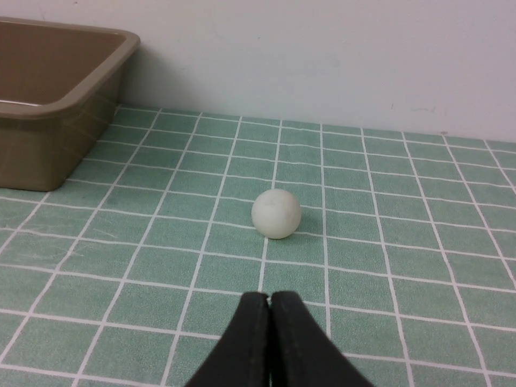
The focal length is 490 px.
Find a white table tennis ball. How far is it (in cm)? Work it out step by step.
Pixel: (276, 211)
Opposite edges: (251, 214), (301, 214)
Apparent span = 301 - 251 = 50 px
Actual span ≈ 4.0 cm
Depth = focal length × actual span / apparent span = 490 × 4.0 / 50 = 39.2 cm
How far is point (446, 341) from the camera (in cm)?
32.4
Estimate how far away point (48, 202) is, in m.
0.419
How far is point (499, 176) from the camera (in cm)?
52.1
